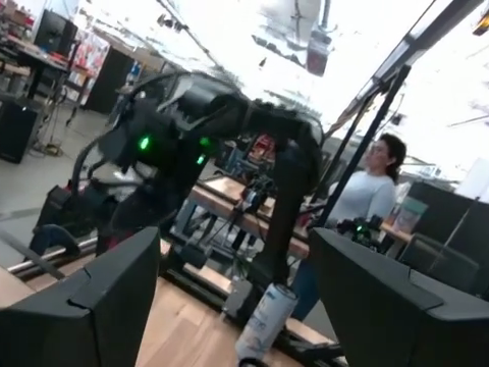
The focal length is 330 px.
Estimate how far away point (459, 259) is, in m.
2.36
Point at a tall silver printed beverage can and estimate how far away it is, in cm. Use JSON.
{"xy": [273, 310], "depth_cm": 58.7}
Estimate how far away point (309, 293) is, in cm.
196.7
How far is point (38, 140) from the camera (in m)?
4.03
